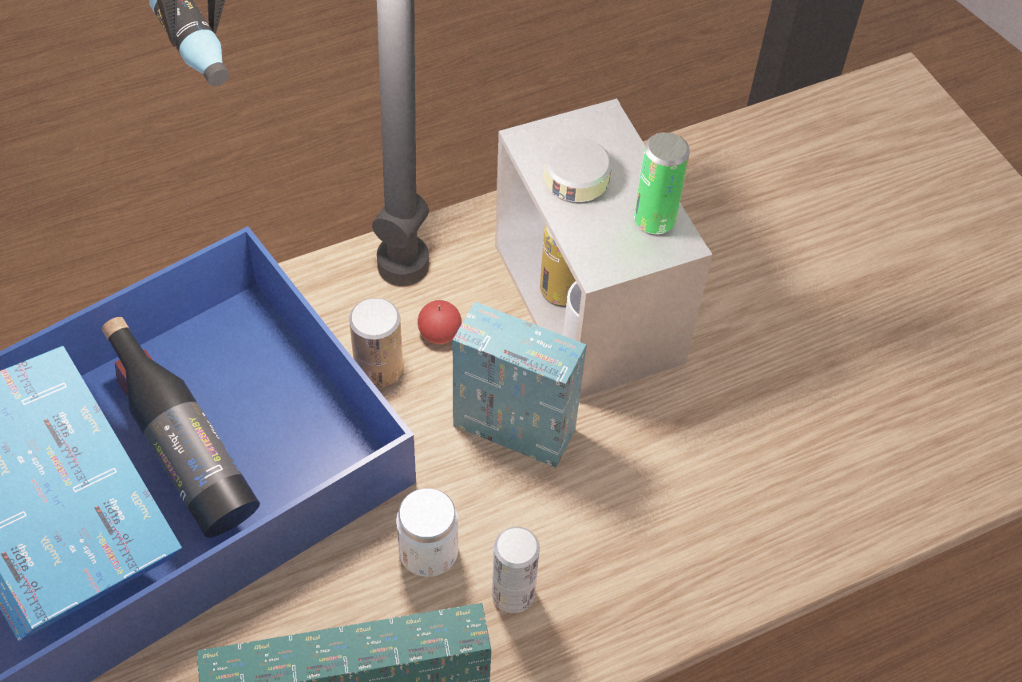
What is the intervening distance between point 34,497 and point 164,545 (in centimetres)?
15.8

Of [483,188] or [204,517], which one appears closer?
[204,517]

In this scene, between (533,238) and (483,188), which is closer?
(533,238)

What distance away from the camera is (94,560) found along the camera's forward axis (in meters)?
1.57

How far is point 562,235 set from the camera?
67.57 inches

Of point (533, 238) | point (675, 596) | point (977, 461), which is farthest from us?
point (533, 238)

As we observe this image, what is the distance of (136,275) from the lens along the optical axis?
2.96m

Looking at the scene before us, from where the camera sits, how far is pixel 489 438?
1.82 metres

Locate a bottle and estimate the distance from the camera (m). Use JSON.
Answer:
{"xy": [182, 438], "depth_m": 1.670}

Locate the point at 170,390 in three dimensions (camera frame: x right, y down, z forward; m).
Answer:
(-0.417, 0.060, 1.694)

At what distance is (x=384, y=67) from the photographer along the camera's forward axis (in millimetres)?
1638

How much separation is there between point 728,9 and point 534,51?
1.704ft

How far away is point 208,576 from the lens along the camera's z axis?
5.308 ft

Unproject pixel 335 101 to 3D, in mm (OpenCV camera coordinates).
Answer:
(-414, -565, 3267)

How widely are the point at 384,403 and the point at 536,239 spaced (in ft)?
1.38

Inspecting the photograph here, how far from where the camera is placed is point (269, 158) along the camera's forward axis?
3158 mm

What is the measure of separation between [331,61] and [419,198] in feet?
5.13

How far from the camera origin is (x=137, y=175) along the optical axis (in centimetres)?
311.7
